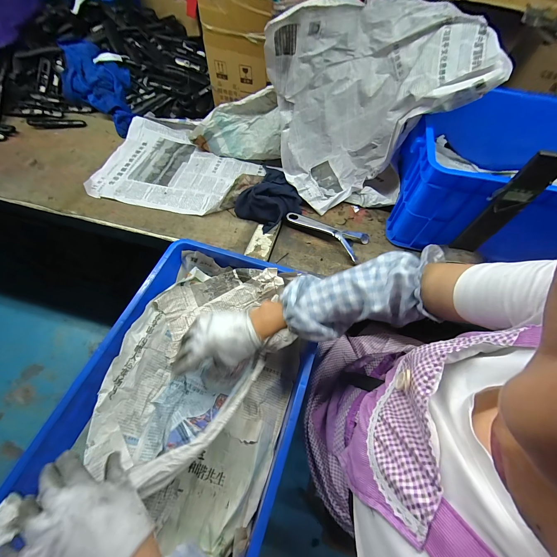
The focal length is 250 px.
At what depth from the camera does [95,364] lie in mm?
423

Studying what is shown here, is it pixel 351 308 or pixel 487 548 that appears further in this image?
pixel 351 308

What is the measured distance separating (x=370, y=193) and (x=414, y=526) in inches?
24.84

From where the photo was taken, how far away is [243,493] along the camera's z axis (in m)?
0.37

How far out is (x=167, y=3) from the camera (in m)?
0.88

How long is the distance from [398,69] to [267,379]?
707 millimetres

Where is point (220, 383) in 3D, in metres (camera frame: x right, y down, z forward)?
(-0.105, 0.191, 0.459)

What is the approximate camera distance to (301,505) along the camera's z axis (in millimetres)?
902

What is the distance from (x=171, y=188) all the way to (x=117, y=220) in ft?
0.51

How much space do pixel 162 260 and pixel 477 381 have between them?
0.53 metres

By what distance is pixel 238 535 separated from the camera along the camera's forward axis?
0.34 meters

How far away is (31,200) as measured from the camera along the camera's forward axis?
2.097ft

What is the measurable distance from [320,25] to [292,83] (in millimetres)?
94

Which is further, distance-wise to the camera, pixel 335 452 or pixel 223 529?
pixel 335 452

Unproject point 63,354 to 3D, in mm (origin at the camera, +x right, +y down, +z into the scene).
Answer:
(-1007, 358, 1184)

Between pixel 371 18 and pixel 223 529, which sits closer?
pixel 223 529

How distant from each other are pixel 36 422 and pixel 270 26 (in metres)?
1.51

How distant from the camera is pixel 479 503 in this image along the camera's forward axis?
0.16 m

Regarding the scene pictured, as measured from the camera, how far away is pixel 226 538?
13.49 inches

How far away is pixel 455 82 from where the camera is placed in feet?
1.40

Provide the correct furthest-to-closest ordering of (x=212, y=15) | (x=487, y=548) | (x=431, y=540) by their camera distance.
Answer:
(x=212, y=15), (x=431, y=540), (x=487, y=548)

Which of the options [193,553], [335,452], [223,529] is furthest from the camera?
[335,452]

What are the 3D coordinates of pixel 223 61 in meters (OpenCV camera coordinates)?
(-0.145, -0.572, 0.667)
